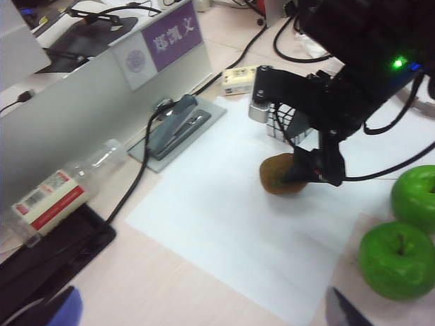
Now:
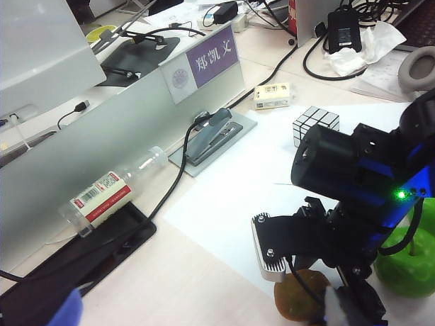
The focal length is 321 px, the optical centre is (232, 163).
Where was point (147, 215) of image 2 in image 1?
[105, 219]
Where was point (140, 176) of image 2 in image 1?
[95, 174]
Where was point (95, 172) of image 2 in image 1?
[43, 172]
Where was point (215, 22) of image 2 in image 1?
[176, 0]
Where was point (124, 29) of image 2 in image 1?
[74, 8]
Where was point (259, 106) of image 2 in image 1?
[228, 92]
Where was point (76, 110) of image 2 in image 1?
[19, 100]
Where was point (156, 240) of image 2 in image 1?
[117, 247]
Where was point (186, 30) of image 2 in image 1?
[145, 9]
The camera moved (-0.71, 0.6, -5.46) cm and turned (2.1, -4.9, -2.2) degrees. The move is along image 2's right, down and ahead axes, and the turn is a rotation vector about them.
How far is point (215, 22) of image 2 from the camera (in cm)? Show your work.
In image 1: (176, 0)
Lens distortion: small
Corrected for the turn = (176, 0) rotated by (-2.1, 4.9, 2.2) degrees = (211, 15)
Shift in y = 15 - 22 = -7 px, too small to triangulate
Depth by eye ≈ 96.1 cm
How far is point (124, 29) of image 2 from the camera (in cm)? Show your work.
In image 1: (74, 8)
Lens distortion: small
Corrected for the turn = (74, 8) rotated by (-2.1, 4.9, 2.2) degrees = (115, 22)
Shift in x = 115 - 124 = -9 px, too small to triangulate
Depth by eye ≈ 91.7 cm
